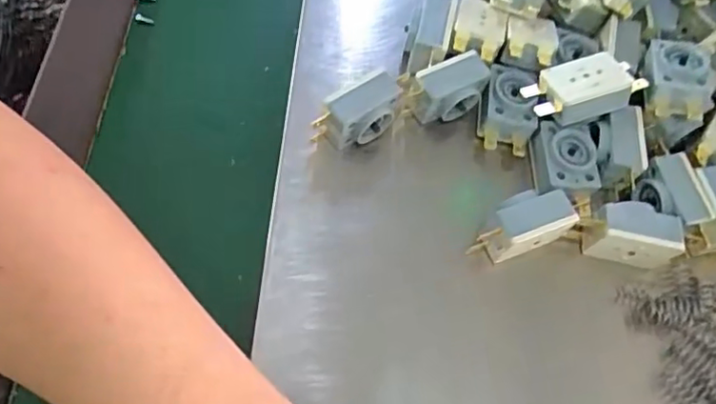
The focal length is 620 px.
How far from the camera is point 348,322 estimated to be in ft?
0.917

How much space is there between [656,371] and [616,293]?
38mm

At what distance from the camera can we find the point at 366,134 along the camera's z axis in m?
0.306

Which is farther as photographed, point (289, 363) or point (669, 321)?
point (669, 321)

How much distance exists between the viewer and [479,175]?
1.079 feet

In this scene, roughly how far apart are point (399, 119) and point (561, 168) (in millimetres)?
83

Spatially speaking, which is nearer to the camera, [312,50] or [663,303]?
[663,303]

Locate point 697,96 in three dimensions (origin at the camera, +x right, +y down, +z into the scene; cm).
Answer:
(16.6, -5.2, 30.8)

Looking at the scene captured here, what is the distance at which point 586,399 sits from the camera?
285 mm

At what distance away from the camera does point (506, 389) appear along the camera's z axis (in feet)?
0.923

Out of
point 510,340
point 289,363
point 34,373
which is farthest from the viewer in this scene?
point 510,340

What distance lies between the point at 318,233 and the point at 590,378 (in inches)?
5.56

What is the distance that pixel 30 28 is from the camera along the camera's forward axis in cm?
87.8

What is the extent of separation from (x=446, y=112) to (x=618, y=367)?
0.146 m

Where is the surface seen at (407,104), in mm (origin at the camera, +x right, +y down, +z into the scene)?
(25, -49, 312)

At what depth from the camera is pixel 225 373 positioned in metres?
0.218

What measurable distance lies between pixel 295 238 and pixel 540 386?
129 mm

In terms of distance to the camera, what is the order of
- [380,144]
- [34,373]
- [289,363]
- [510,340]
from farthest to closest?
[380,144]
[510,340]
[289,363]
[34,373]

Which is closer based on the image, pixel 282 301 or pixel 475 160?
pixel 282 301

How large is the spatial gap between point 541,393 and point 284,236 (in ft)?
0.445

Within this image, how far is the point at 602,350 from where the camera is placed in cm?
29.6

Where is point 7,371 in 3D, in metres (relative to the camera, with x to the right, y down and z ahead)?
(-0.136, 0.065, 0.235)

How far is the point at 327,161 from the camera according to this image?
31.4cm
